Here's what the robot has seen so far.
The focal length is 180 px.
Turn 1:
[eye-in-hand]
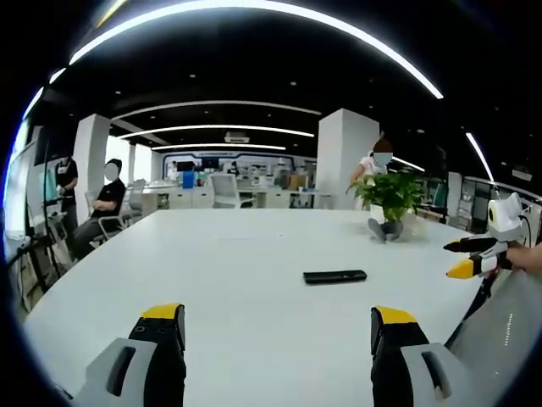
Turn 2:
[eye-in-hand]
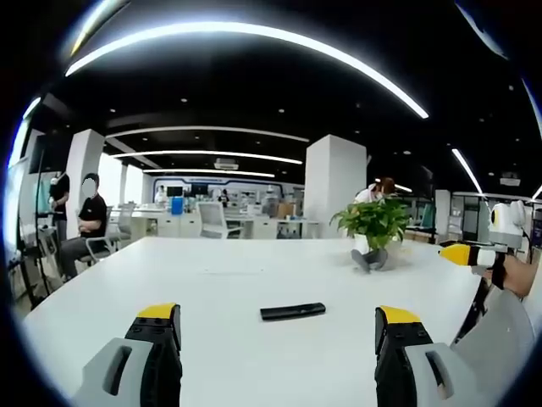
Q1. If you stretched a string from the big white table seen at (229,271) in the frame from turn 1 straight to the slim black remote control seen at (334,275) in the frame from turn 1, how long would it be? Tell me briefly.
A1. The distance is about 239 mm.

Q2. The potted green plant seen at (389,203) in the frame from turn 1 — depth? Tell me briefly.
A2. It's roughly 675 mm from the lens.

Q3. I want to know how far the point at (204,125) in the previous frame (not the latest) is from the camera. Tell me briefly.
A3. Its depth is about 3928 mm.

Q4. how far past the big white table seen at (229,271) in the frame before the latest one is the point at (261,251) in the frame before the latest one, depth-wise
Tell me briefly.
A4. Around 128 mm, I think.

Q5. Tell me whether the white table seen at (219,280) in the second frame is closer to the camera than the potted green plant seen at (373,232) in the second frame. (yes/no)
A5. yes

